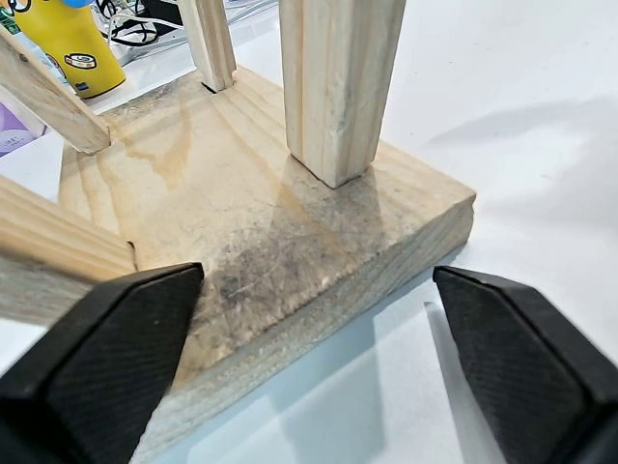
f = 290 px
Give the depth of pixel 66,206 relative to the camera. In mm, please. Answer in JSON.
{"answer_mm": 149}
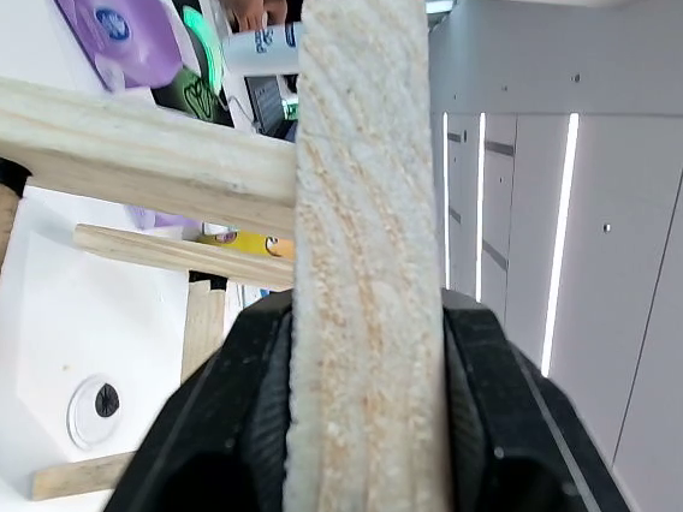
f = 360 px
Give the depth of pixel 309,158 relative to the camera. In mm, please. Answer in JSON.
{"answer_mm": 73}
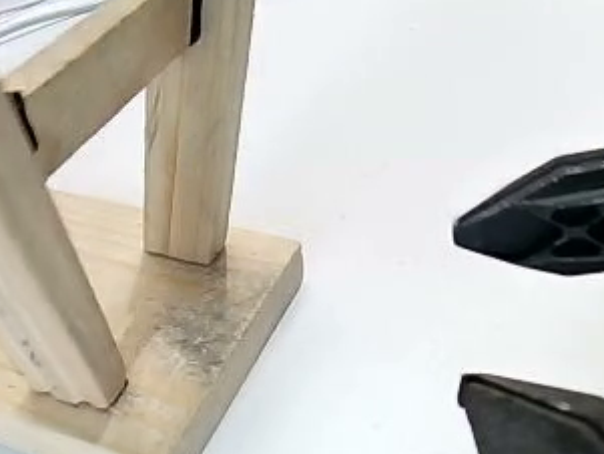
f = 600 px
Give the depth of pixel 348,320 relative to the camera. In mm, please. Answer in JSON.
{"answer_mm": 283}
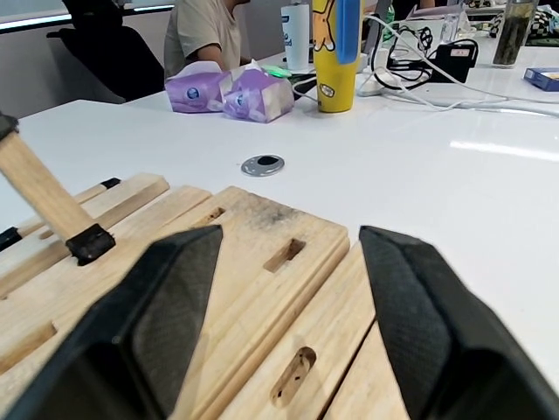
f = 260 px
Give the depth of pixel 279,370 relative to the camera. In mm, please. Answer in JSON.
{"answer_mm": 128}
